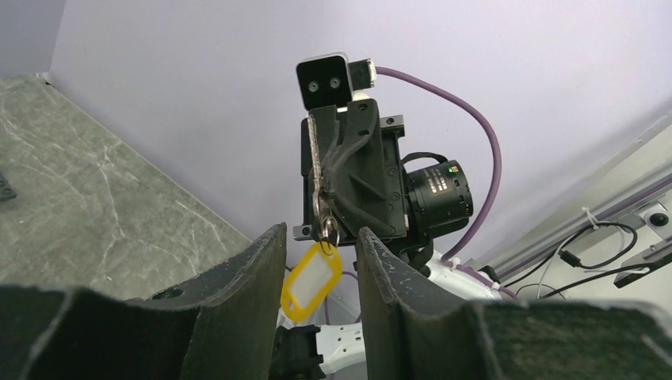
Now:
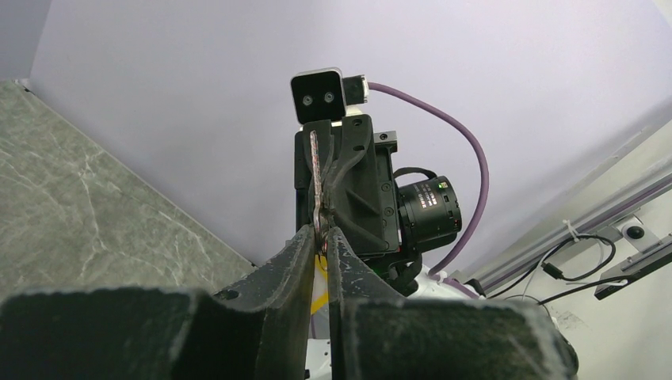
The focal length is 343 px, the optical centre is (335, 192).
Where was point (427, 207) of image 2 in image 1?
[437, 191]
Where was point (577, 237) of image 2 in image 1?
[596, 225]
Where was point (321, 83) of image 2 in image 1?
[326, 69]
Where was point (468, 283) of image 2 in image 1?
[482, 269]
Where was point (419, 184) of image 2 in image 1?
[429, 169]
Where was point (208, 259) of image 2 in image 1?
[224, 247]
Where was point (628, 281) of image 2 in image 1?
[650, 269]
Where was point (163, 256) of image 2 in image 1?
[180, 244]
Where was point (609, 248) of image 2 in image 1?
[631, 235]
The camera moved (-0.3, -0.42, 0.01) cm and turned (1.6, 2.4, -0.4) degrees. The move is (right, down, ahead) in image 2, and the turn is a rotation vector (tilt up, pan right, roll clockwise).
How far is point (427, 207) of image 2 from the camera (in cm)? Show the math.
Same point in image 1: (437, 191)
Lens distortion: small
Corrected for the turn = (437, 191) rotated by (-1.6, -2.4, 0.4) degrees = (422, 201)
Shift in y = 201 − 207 = -6 px, too small to triangulate
Depth ≈ 29.9 cm
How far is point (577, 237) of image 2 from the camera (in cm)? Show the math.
Same point in image 1: (596, 225)
Lens distortion: small
Corrected for the turn = (596, 225) rotated by (-1.6, -2.4, 0.4) degrees = (574, 235)
Shift in x = 574 − 577 = -3 px, too small to triangulate
Depth ≈ 62.8 cm
